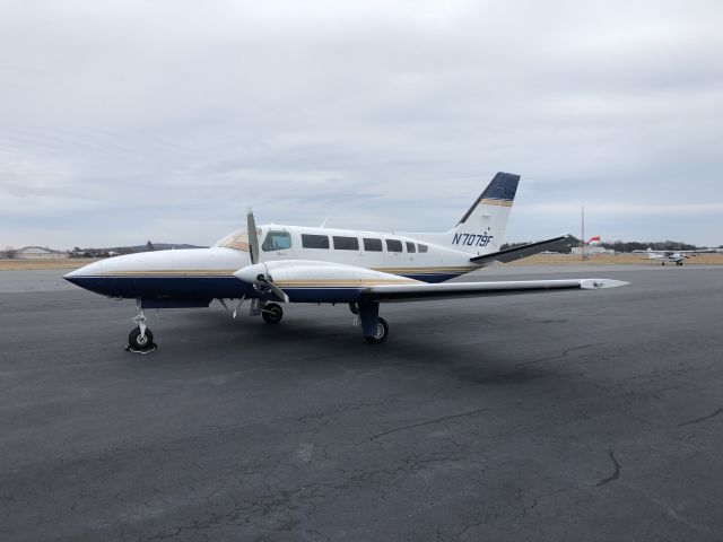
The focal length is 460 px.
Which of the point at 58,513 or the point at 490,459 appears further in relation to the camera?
the point at 490,459

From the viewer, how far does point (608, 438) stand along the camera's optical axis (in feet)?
16.0

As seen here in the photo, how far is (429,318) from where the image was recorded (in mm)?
13969

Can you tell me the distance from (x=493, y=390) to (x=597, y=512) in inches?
125

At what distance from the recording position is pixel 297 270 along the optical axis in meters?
8.82

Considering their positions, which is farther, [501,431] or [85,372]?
[85,372]

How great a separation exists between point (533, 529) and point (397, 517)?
3.15 ft

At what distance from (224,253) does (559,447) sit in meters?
7.55

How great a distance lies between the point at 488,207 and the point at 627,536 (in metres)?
13.1

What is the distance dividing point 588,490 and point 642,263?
6974 cm

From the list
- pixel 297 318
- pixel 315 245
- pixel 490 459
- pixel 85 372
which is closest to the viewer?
pixel 490 459

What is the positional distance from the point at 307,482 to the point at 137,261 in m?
6.77

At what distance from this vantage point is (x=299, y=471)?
4074mm

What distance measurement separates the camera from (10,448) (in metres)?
4.51

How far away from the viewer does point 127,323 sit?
12109 millimetres

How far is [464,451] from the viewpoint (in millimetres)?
4527

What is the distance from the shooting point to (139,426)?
511 cm

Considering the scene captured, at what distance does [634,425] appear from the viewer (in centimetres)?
529

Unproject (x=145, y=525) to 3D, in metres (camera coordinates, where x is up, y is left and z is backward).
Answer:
(-1.79, 1.52, -3.24)

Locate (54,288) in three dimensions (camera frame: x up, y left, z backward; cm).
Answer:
(-87, 1526, -2297)

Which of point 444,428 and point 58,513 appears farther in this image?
point 444,428

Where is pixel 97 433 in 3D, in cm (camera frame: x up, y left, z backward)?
(-172, 280, -490)

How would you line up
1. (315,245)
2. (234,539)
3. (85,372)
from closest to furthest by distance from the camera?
(234,539)
(85,372)
(315,245)
